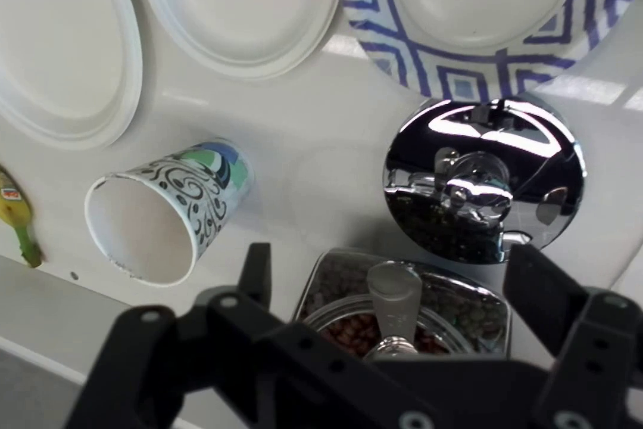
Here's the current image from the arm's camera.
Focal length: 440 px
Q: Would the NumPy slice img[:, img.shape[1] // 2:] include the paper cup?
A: no
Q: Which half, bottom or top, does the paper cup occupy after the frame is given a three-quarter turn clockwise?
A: bottom
